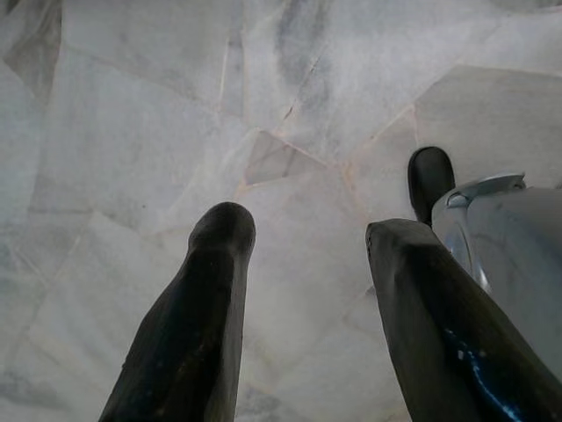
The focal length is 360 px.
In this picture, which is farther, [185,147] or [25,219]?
[25,219]

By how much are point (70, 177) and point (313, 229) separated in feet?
1.57

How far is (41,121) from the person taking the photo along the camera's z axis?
0.67 meters

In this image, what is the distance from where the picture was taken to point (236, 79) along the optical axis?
0.60m

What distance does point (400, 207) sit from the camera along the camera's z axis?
594mm

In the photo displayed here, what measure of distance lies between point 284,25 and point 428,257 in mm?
591

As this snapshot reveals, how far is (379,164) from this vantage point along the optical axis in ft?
1.93

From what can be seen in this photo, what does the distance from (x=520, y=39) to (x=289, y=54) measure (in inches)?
13.70

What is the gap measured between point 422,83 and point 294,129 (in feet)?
0.70

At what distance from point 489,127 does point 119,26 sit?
25.14 inches

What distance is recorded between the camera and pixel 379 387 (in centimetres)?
66.3

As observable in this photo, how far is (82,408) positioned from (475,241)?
0.96 meters

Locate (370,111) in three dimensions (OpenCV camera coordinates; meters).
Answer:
(0.140, -0.160, 0.576)

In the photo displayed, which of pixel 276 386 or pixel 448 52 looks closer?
pixel 448 52

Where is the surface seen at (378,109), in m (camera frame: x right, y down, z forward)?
(0.153, -0.162, 0.573)

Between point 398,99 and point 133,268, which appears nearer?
point 398,99

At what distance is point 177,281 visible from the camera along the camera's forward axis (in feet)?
0.22

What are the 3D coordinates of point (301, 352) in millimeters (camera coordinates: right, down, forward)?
(35, 270, 676)

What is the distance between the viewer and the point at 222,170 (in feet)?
2.08

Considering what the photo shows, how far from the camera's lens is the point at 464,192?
10.68 inches

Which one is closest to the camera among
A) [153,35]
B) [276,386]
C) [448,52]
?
[448,52]

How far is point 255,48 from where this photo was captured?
0.59 metres

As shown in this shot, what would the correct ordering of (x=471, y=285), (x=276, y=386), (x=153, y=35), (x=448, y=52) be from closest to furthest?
(x=471, y=285) < (x=448, y=52) < (x=153, y=35) < (x=276, y=386)
